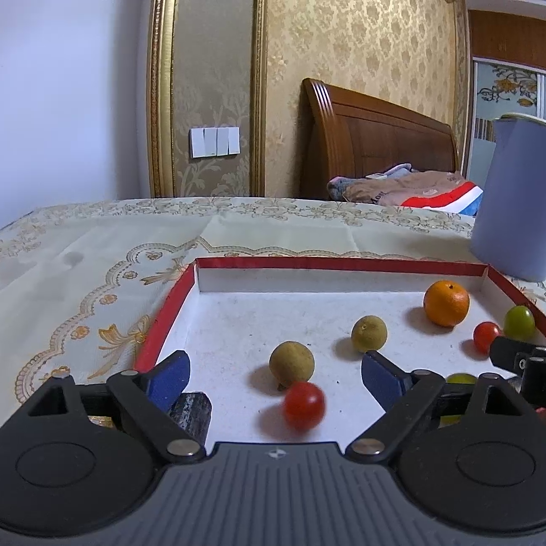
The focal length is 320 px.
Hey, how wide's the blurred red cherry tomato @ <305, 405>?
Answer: 0.02 metres
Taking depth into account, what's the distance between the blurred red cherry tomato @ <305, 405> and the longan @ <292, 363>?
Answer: 0.03 metres
